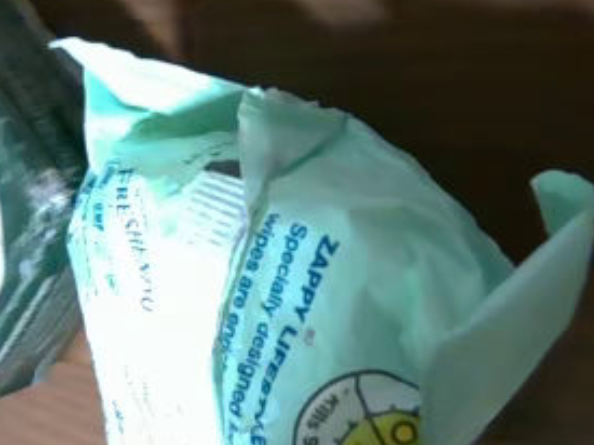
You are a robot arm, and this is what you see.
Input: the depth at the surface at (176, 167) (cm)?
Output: Roughly 8.3 centimeters
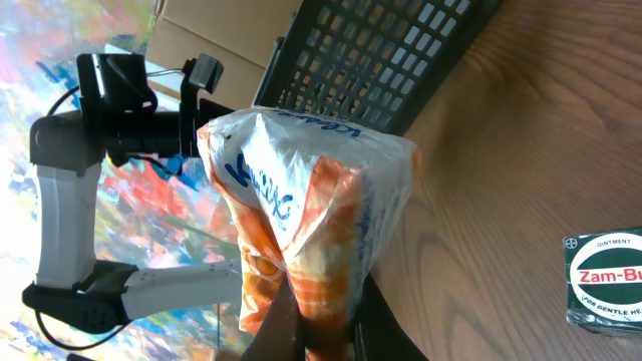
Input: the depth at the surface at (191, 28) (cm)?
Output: Roughly 83.5 centimeters
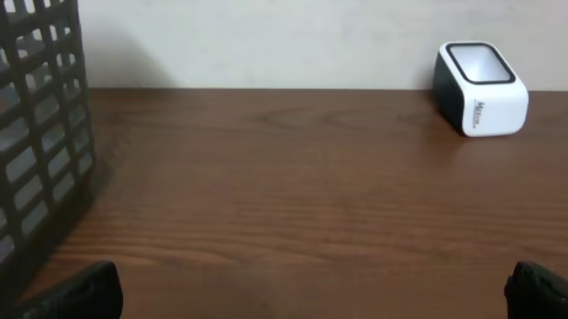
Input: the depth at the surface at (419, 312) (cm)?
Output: Roughly 28.3 centimeters
